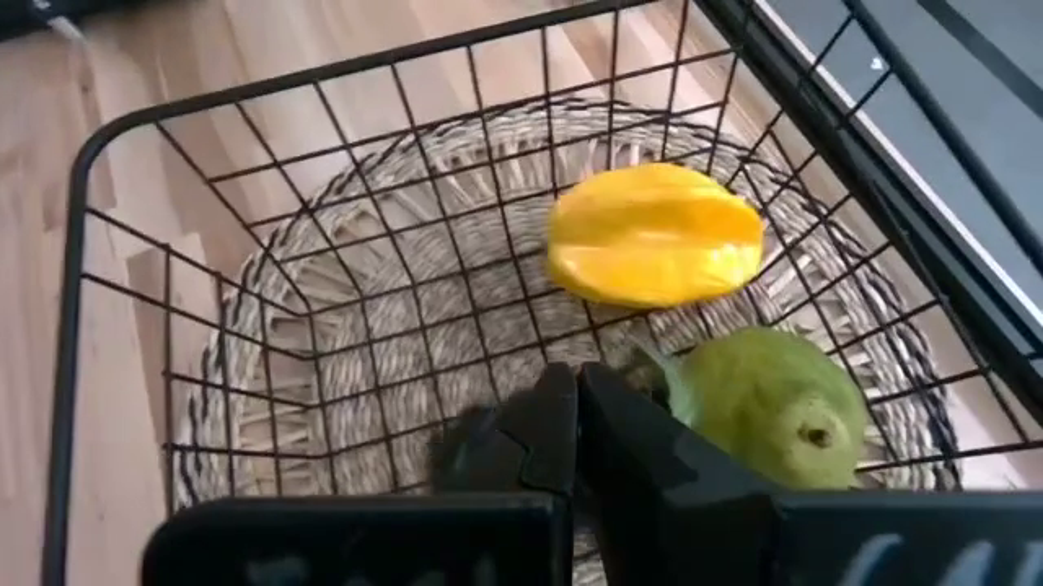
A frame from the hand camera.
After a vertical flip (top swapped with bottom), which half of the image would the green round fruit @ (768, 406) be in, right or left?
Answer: right
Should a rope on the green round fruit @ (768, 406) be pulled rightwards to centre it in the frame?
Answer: no
